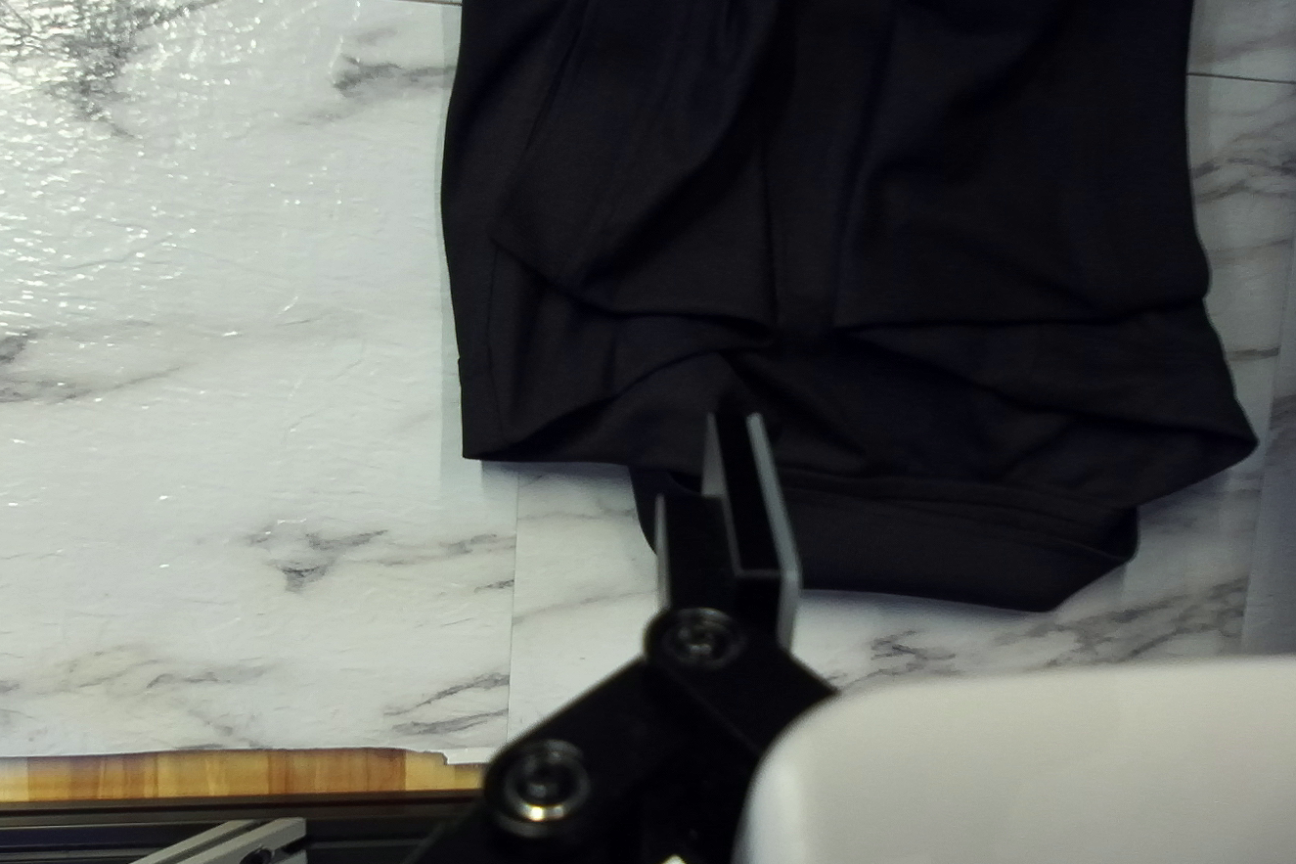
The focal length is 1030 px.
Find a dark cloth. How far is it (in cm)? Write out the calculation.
Pixel: (820, 208)
Opposite edges: (448, 255), (1204, 255)
Size in pixels = 1204 - 448 = 756 px
True size ≈ 27.8 cm
Distance = focal length · true size / size in pixels = 1030 · 27.8 / 756 = 37.9 cm
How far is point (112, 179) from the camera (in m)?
0.350
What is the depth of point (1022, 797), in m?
0.070
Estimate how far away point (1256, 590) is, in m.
0.434
